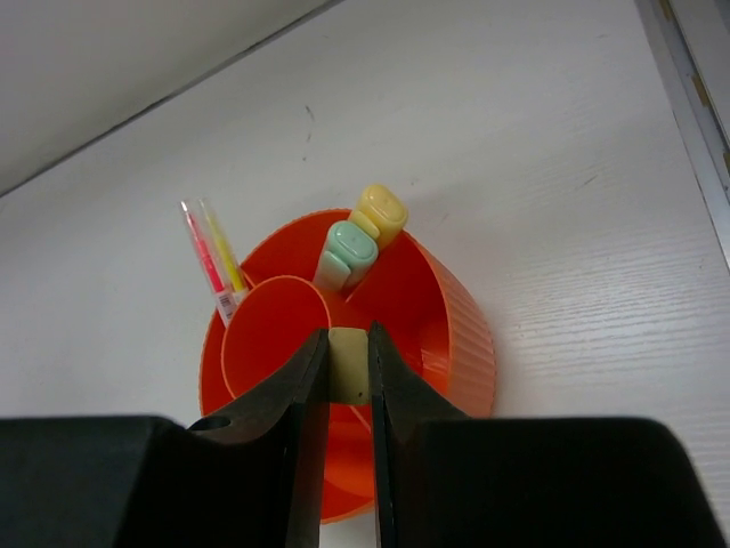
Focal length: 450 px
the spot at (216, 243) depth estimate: 25 cm.
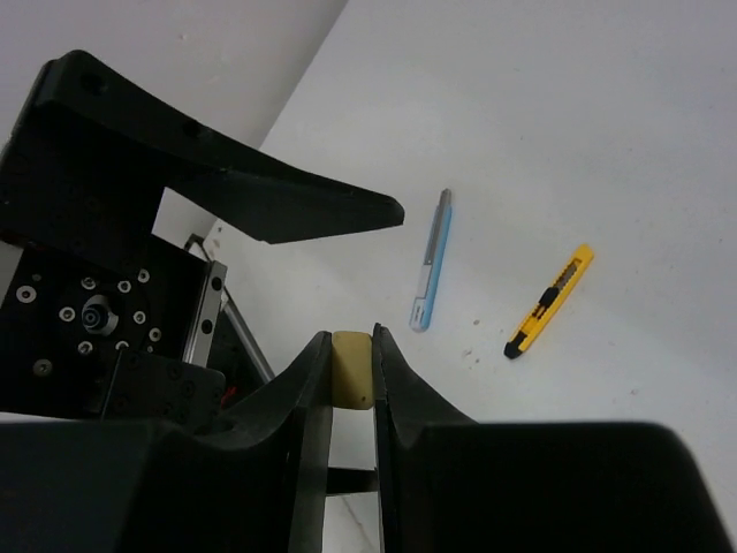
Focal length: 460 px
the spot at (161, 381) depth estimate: 17 cm.
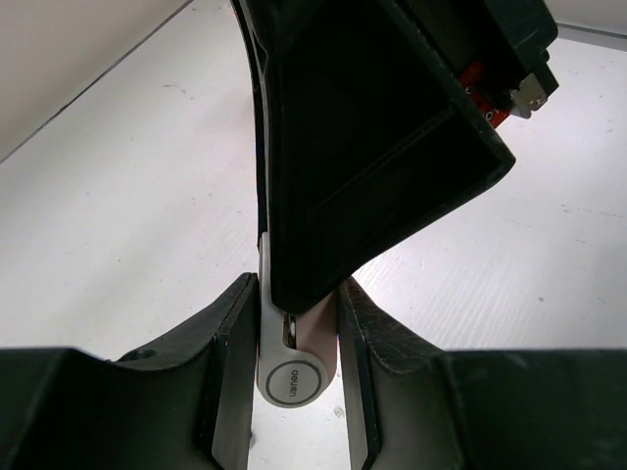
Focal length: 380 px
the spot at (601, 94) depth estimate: 38 cm.
